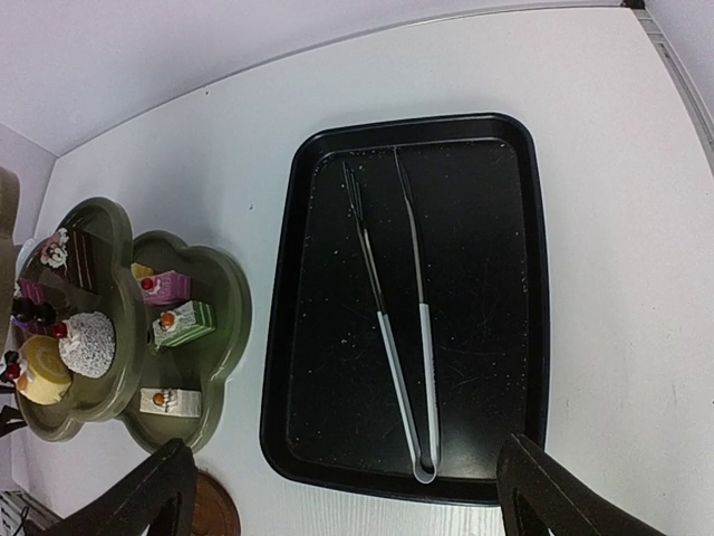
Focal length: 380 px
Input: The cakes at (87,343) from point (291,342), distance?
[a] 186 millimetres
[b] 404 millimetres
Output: [a] 186 millimetres
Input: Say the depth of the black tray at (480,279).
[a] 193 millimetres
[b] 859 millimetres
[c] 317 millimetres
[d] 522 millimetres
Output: [c] 317 millimetres
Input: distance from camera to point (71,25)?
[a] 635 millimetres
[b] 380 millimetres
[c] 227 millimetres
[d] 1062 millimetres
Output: [b] 380 millimetres
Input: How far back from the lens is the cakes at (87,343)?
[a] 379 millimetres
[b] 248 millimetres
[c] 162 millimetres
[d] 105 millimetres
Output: [b] 248 millimetres
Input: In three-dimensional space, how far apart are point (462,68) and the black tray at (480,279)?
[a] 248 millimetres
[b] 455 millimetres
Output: [a] 248 millimetres
